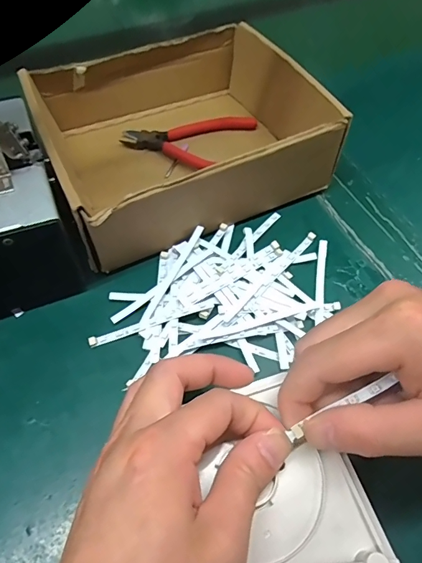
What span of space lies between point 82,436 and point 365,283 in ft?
0.744

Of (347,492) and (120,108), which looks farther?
(120,108)

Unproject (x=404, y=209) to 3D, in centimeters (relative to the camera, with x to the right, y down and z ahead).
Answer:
(16.9, -6.3, 36.0)

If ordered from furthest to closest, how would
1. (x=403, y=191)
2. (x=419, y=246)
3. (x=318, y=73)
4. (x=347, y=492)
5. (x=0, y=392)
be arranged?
(x=318, y=73) → (x=403, y=191) → (x=419, y=246) → (x=0, y=392) → (x=347, y=492)

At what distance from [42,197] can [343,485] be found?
0.229 meters

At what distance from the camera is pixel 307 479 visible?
0.678 ft

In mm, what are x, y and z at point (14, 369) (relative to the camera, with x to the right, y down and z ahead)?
(-129, 58, 272)

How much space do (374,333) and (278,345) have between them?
0.111 metres

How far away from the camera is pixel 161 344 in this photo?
0.281 metres

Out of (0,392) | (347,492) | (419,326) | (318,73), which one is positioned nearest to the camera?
(419,326)

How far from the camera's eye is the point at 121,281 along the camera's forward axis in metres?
0.307

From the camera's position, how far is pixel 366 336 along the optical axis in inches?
7.16

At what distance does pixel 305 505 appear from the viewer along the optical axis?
0.201m

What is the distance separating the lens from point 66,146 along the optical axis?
37.1cm

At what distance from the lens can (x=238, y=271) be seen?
0.307 metres

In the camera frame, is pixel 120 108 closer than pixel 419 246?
No

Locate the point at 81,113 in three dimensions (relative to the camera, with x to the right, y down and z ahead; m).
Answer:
(-0.120, -0.156, 0.383)

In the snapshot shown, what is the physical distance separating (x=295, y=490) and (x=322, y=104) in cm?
27.4

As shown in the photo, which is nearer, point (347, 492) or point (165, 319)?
point (347, 492)

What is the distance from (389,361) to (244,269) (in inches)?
5.79

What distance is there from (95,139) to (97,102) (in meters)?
0.035

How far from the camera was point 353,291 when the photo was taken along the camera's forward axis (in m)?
0.314

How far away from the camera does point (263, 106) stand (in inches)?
15.79
